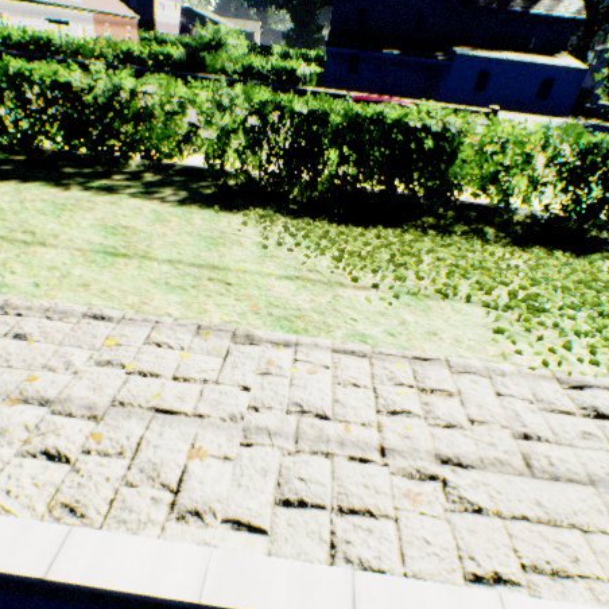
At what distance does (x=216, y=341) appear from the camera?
426 centimetres

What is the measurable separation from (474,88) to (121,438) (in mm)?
40581

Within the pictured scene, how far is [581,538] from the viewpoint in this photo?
9.67 ft

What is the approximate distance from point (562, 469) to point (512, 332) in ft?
6.71

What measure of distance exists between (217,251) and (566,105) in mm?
40233

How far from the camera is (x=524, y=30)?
124ft

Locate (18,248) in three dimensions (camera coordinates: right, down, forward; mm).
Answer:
(-3720, -720, 5402)

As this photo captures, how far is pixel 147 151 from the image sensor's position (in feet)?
27.8

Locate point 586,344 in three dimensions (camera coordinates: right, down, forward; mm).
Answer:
(3209, 461, 5106)

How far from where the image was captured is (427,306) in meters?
5.48

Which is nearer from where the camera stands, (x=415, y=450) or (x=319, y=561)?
(x=319, y=561)

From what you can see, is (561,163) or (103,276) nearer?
(103,276)

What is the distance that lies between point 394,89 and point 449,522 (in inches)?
1718

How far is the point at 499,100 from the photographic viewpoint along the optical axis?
36.0 meters

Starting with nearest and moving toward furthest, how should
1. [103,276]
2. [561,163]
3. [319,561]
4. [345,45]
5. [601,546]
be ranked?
[319,561]
[601,546]
[103,276]
[561,163]
[345,45]

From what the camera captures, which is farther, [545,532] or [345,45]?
[345,45]

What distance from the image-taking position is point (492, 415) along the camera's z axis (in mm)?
3877

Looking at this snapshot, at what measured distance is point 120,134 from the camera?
8.42 metres

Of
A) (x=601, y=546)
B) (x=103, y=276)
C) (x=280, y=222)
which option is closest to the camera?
(x=601, y=546)

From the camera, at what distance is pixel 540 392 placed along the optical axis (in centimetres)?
426

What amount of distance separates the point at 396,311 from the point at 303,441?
7.99 ft

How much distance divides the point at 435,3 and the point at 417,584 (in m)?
44.9

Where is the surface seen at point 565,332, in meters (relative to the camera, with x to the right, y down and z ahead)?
(3.05, 0.33, 5.25)
